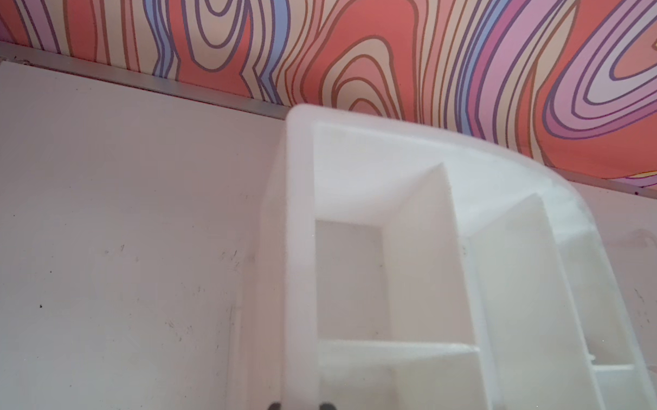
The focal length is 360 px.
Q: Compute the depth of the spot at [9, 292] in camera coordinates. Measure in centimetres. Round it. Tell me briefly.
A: Measured from the camera, the spot at [9, 292] is 29 cm away.
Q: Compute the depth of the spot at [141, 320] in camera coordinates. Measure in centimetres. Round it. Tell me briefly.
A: Measured from the camera, the spot at [141, 320] is 31 cm away.
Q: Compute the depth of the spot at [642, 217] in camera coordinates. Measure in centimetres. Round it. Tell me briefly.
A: Measured from the camera, the spot at [642, 217] is 58 cm away.
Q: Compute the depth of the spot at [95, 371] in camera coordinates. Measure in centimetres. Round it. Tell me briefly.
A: Measured from the camera, the spot at [95, 371] is 28 cm away.
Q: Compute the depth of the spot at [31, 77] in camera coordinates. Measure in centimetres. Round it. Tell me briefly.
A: Measured from the camera, the spot at [31, 77] is 38 cm away.
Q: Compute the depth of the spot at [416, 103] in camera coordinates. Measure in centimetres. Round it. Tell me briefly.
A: Measured from the camera, the spot at [416, 103] is 50 cm away.
